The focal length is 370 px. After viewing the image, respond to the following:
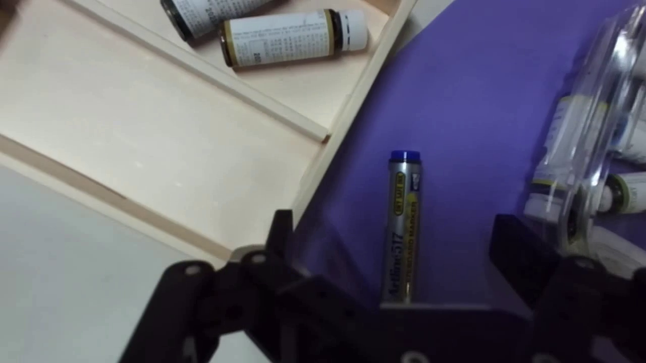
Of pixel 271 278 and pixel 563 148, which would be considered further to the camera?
pixel 563 148

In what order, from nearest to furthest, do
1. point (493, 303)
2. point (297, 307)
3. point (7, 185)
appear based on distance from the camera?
point (297, 307) → point (7, 185) → point (493, 303)

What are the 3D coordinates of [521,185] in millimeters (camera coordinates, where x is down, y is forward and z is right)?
(1, 233, 123)

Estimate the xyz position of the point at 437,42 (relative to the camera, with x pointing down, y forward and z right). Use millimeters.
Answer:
(-87, 226, 69)

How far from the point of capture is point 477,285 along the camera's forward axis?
0.761 feet

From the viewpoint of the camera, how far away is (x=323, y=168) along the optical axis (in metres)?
0.20

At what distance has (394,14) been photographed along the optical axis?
0.21 meters

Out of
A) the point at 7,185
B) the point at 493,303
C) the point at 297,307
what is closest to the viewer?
the point at 297,307

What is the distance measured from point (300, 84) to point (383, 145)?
0.06m

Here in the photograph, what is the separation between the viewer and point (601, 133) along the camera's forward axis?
208 millimetres

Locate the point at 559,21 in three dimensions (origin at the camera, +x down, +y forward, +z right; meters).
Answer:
(-0.102, 0.234, 0.148)

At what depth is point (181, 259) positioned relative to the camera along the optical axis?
21.3cm

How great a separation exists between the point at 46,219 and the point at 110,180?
0.04 m

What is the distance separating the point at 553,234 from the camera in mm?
214

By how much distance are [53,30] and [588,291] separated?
265mm

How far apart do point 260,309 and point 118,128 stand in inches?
5.84

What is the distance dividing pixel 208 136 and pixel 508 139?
7.17 inches

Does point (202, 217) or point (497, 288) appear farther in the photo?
point (497, 288)

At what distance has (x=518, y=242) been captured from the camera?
5.46 inches

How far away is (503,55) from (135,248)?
24.9cm

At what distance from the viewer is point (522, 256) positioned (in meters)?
0.14

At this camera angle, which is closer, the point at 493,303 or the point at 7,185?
the point at 7,185

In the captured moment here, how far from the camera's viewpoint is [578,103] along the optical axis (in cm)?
21.0
